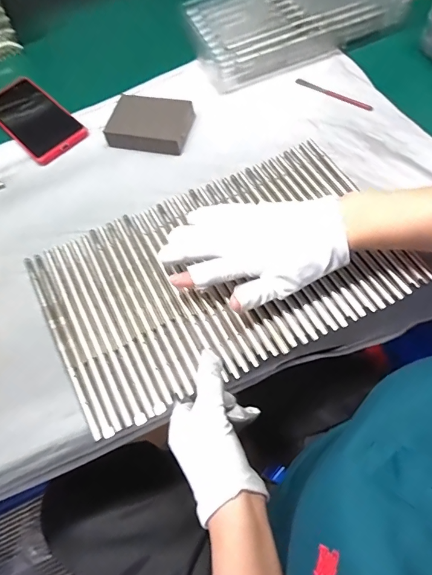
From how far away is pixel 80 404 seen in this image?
0.35m

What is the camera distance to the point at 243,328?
37.0 centimetres

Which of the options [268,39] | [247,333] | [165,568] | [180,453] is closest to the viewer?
[180,453]

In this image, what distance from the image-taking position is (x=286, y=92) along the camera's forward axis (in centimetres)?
51.3

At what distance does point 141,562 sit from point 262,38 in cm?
65.4

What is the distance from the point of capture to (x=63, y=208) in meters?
0.45

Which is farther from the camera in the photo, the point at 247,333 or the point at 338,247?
the point at 247,333

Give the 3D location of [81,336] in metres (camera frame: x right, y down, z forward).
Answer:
(-0.130, 0.047, 0.380)

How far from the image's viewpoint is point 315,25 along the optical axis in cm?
51.9

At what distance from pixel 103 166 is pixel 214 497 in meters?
0.38

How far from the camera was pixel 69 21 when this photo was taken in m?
0.61

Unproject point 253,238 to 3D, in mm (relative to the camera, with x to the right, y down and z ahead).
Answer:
(35, -45, 364)

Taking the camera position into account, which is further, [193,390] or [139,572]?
[139,572]

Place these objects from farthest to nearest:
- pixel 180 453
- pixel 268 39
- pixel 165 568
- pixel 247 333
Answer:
pixel 268 39 > pixel 165 568 > pixel 247 333 > pixel 180 453

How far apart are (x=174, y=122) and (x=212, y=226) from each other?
6.91 inches

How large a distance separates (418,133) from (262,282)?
27.6cm

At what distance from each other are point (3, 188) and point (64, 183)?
7.8 cm

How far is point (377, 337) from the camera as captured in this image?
47.4cm

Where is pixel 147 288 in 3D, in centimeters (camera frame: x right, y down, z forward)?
(-6.9, 0.1, 39.6)

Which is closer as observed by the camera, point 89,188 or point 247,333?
point 247,333

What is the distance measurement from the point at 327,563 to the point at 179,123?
44.8 cm

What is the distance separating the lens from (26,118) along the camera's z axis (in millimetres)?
636

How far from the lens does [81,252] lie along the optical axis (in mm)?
426
